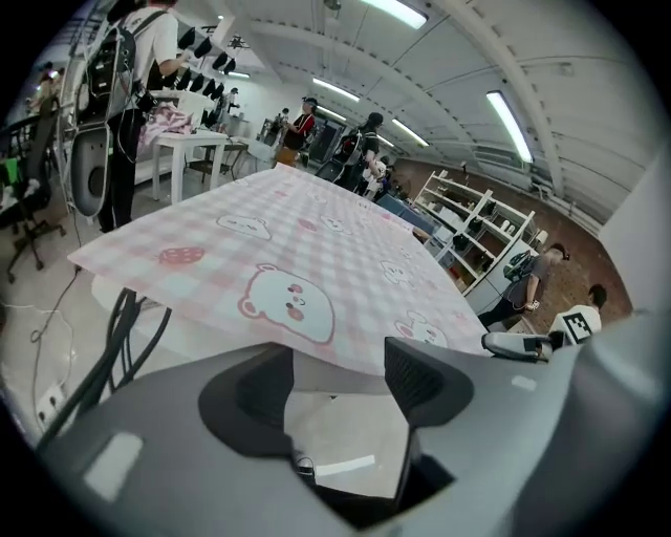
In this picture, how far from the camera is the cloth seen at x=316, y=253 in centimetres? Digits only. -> 23.5
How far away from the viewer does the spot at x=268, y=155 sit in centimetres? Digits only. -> 215.9
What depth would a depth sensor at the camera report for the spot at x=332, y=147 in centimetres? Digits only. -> 680.0
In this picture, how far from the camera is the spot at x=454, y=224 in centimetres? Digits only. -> 277.6
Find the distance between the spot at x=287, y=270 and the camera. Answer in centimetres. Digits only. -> 18.2
